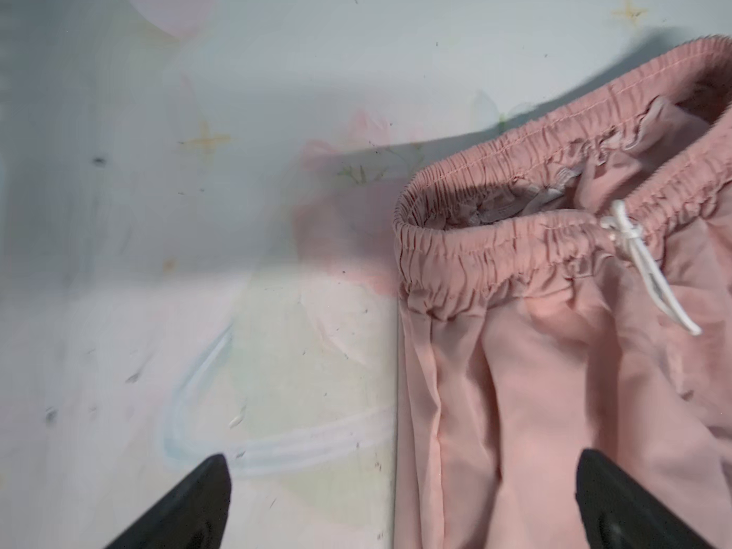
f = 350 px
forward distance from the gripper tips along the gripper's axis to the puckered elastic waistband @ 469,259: 4.3 in
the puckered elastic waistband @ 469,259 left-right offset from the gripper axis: right by 1.5 in
